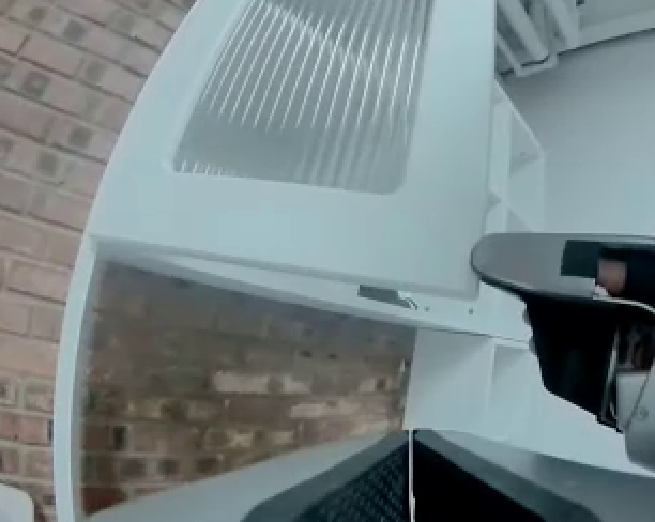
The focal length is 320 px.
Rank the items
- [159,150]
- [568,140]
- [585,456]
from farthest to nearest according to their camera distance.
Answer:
[568,140]
[585,456]
[159,150]

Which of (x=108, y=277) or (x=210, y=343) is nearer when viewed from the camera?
(x=108, y=277)

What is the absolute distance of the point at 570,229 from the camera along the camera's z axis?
3.486 feet

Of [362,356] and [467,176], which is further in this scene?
[362,356]

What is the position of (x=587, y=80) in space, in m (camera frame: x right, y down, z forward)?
(1.169, -0.897, 1.098)

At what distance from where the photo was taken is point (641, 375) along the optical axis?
9.5cm

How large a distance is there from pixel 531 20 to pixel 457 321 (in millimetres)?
1531

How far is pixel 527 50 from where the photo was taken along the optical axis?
110.9cm

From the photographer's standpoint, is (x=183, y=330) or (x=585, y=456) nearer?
(x=183, y=330)

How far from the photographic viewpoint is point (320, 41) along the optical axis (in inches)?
10.83

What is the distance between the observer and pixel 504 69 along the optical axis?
141.2 cm

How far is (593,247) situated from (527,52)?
5.104ft

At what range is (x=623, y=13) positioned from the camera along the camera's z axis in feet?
2.860

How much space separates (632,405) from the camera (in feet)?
0.306

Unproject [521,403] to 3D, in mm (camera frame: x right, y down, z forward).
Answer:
(538, 414, 760)

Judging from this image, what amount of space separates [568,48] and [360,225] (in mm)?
1562

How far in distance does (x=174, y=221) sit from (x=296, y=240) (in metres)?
0.102

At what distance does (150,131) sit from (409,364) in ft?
2.870

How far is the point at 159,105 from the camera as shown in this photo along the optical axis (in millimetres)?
277

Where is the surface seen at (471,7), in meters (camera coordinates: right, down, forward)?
(0.114, -0.230, 0.226)

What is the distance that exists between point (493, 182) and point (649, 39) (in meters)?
1.360

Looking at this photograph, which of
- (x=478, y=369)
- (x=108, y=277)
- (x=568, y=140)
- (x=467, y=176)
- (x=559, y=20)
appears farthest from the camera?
(x=568, y=140)

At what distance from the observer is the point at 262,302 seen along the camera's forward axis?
0.666 metres
